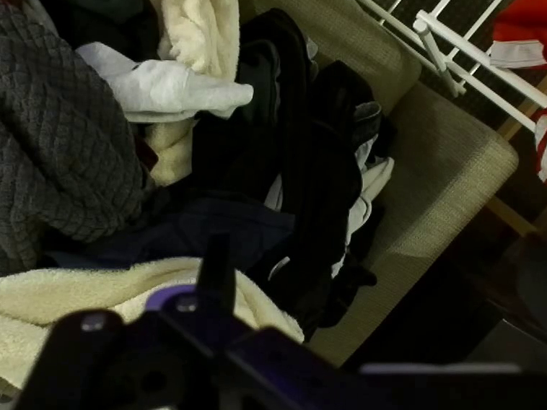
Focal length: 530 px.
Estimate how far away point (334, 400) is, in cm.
8.0
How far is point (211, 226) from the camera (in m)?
0.637
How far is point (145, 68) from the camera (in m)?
0.608
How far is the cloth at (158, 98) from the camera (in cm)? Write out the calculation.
Real span ≈ 7.2 cm
Opposite edges: (153, 122), (167, 60)
Apparent span = √((167 - 153)² + (122 - 60)²) = 64 px
Depth = focal length · real span / apparent span = 530 · 7.2 / 64 = 59.6 cm
